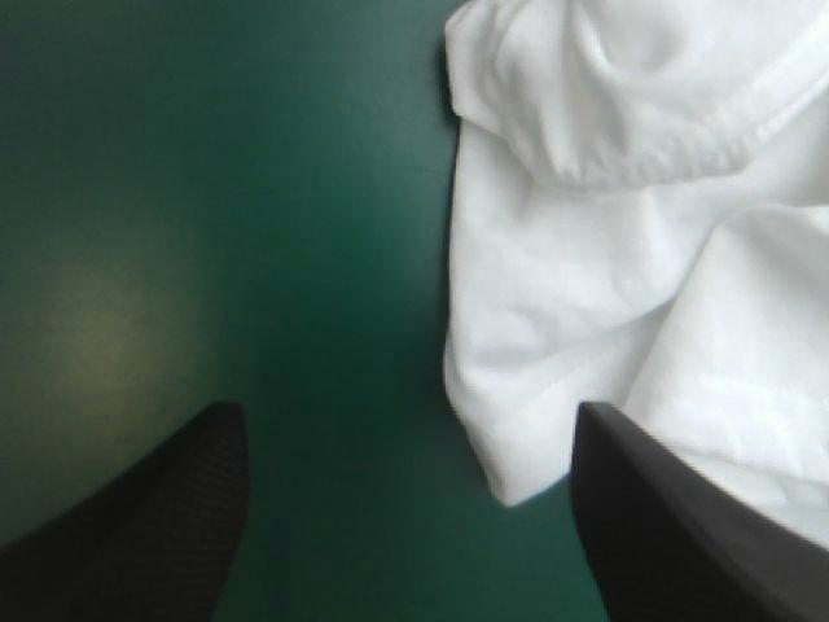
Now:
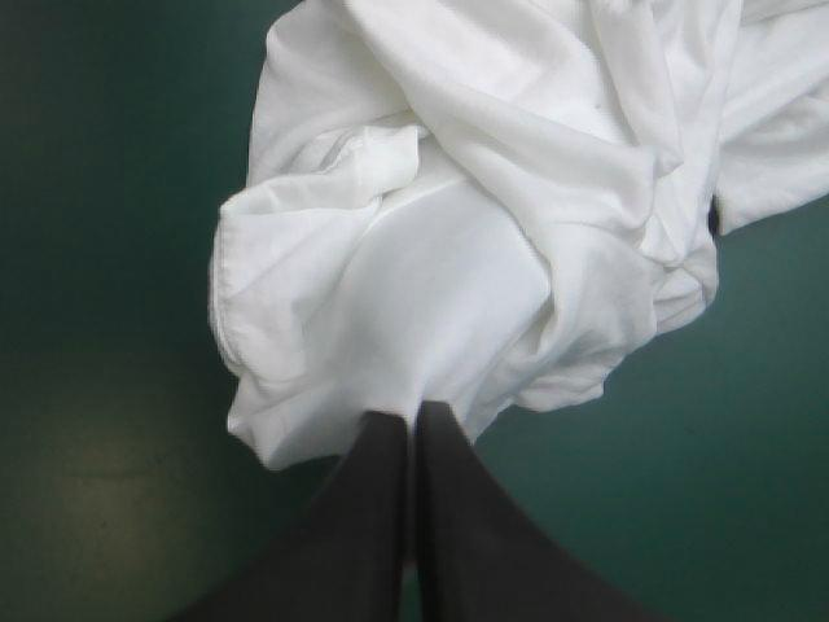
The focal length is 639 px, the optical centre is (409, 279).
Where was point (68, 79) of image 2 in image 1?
out of view
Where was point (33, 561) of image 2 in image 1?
out of view
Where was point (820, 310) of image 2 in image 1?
out of view
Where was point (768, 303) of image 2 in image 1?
out of view
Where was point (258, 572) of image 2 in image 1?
on the gripper
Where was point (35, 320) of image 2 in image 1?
out of view
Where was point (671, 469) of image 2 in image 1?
out of view
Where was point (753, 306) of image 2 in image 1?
out of view
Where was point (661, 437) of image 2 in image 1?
out of view
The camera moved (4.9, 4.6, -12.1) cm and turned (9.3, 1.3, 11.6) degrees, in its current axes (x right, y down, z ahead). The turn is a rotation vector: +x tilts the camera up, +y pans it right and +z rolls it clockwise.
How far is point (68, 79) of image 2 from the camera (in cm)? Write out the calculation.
In image 1: out of view, so can't triangulate
Depth by eye ≈ 28.4 cm
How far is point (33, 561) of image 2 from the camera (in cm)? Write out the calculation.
In image 1: out of view, so can't triangulate
Depth by eye ≈ 26.8 cm
